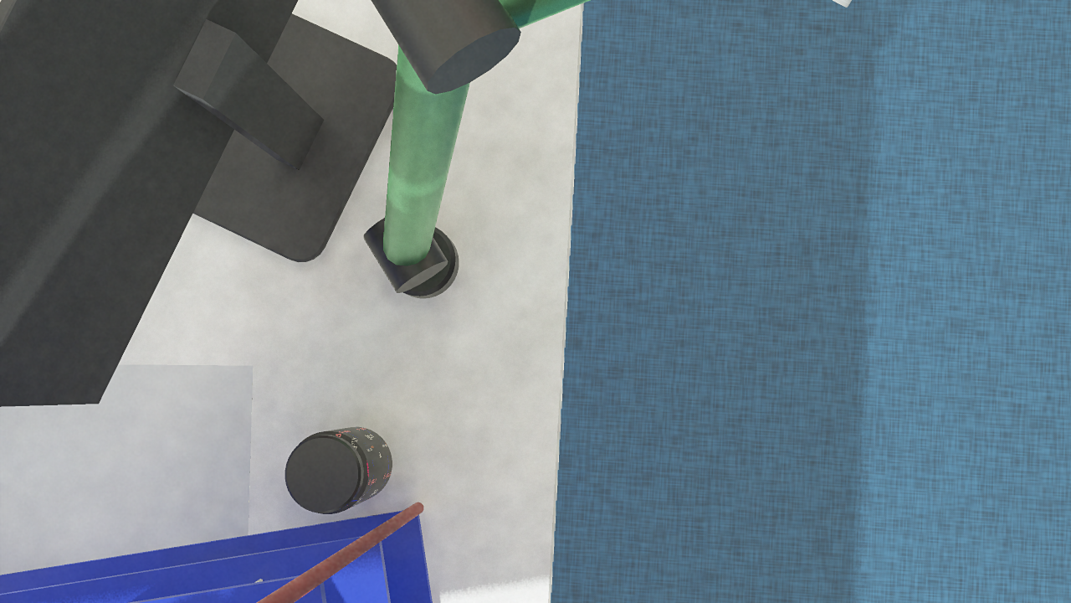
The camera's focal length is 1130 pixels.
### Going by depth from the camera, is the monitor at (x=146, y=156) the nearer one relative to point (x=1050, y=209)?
Yes

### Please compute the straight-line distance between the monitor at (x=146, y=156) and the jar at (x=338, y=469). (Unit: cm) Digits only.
29.7

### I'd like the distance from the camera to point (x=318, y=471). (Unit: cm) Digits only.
94.6

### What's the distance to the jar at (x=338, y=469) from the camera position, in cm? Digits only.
94.5

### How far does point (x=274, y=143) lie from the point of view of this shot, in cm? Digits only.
100.4

